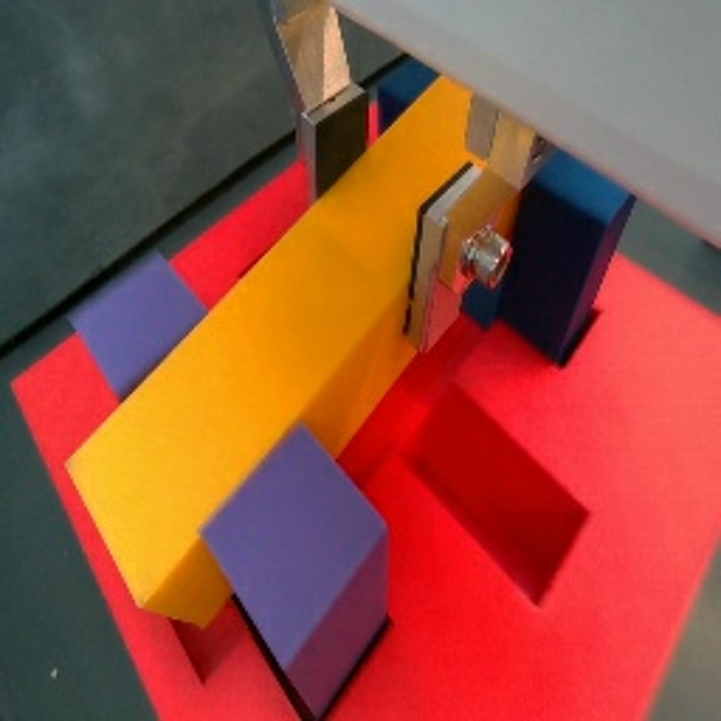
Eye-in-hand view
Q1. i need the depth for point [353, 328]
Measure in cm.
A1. Its depth is about 12 centimetres.

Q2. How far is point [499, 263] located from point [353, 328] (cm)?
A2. 4 centimetres or so.

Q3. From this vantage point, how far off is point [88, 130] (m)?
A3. Depth: 0.29 metres.

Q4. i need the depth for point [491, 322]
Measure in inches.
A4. It's 8 inches away.

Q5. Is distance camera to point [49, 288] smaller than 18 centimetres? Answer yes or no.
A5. no

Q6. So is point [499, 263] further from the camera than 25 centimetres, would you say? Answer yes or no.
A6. no

